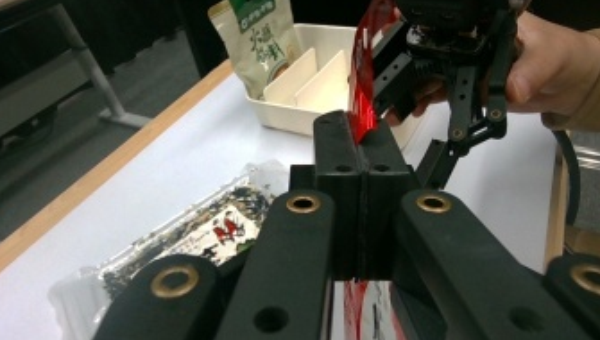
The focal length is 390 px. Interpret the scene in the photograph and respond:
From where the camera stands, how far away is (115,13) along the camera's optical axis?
2299 mm

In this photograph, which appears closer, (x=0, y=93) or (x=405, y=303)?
(x=405, y=303)

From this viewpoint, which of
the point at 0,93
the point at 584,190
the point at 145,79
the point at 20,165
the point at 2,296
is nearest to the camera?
the point at 2,296

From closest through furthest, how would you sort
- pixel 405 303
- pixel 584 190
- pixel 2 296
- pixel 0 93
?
pixel 405 303
pixel 2 296
pixel 584 190
pixel 0 93

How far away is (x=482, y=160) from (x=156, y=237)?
1.187ft

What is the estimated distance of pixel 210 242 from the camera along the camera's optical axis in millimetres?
390

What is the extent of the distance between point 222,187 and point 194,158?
0.096 m

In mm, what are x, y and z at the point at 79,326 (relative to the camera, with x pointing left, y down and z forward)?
(195, 139, 357)

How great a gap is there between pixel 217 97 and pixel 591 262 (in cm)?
61.9

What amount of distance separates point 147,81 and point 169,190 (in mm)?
1964

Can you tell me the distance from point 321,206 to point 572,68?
0.260 m

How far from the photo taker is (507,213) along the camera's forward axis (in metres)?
0.366

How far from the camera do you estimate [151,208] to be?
46.7 cm

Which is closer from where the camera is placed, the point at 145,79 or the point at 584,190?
the point at 584,190

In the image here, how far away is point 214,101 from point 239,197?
0.826ft

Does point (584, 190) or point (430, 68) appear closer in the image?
point (430, 68)

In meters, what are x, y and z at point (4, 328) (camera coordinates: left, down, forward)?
(0.276, 0.148, 0.381)

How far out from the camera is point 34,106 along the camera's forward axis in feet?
5.420

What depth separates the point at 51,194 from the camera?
1620mm

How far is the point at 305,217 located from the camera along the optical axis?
7.6 centimetres

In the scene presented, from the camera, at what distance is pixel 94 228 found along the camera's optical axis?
459mm

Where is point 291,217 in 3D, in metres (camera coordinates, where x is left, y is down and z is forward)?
(0.002, 0.009, 0.076)

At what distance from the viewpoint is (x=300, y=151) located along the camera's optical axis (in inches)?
19.48
